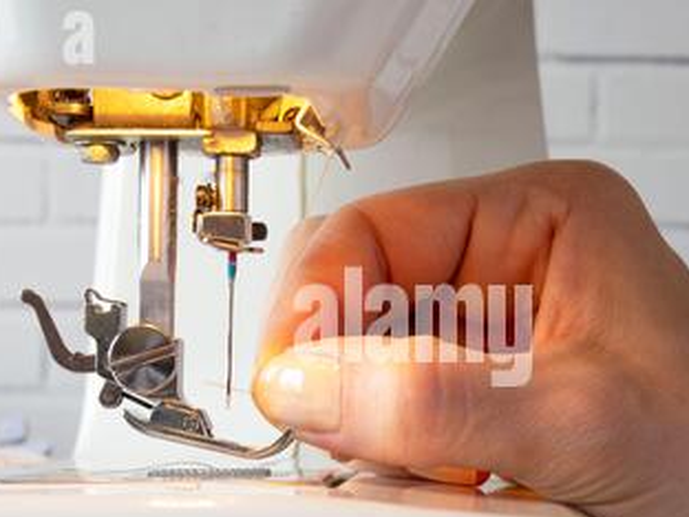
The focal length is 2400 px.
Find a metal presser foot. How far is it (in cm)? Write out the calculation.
Position in the image: (140, 376)
Edge pixels: (25, 290), (266, 458)
Size in pixels = √((266 - 25)² + (458 - 290)²) = 294 px
Physical size ≈ 5.2 cm
Depth = focal length · physical size / size in pixels = 2400 · 5.2 / 294 = 42.4 cm
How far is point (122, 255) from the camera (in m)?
0.513
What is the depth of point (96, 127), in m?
0.408
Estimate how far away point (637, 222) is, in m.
0.412
